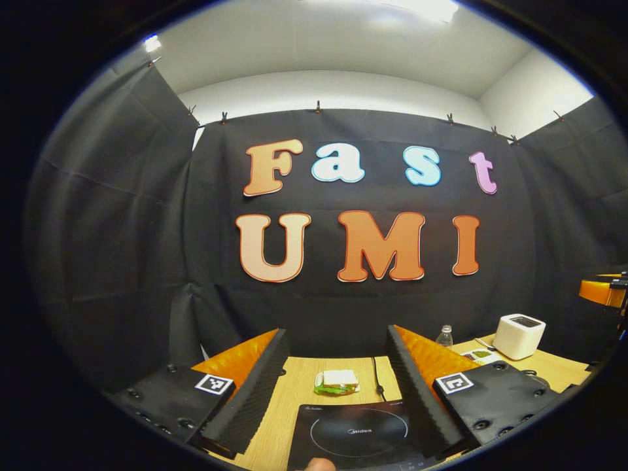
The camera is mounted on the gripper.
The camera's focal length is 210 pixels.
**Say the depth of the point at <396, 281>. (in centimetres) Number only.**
77.9

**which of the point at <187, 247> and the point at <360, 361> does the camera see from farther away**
point at <187, 247>

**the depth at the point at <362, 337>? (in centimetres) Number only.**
77.6

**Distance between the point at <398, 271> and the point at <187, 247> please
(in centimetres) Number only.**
92.4

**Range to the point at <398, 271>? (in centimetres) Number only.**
78.1

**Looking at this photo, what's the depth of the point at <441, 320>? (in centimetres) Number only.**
72.8

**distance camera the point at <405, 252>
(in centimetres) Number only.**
78.6

